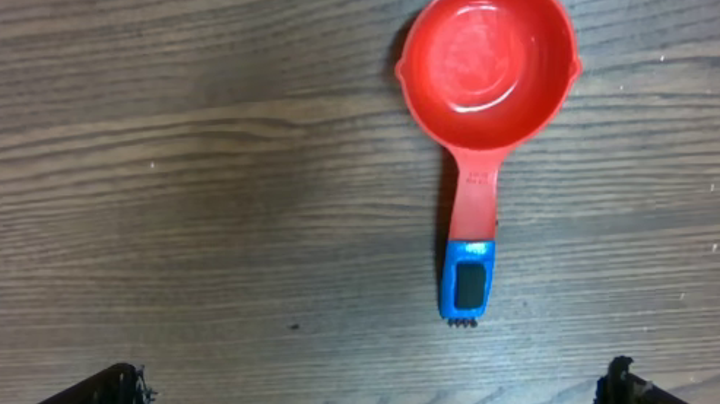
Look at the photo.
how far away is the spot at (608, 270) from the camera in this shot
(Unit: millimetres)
224

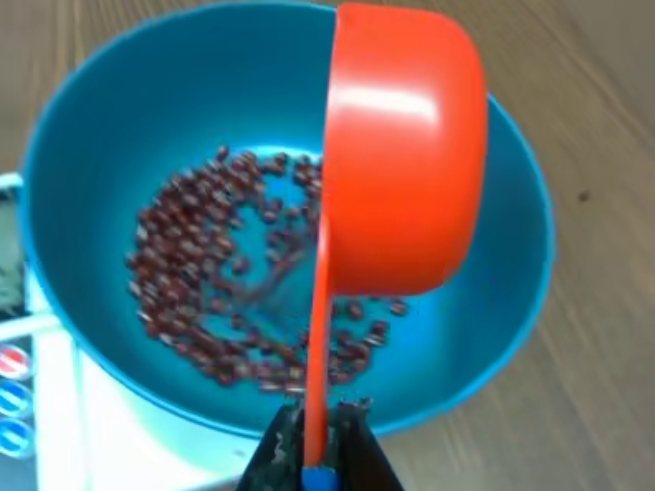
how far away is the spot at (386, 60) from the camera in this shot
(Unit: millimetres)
94

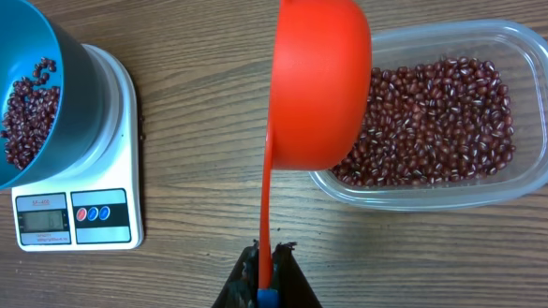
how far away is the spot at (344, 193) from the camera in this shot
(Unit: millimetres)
204

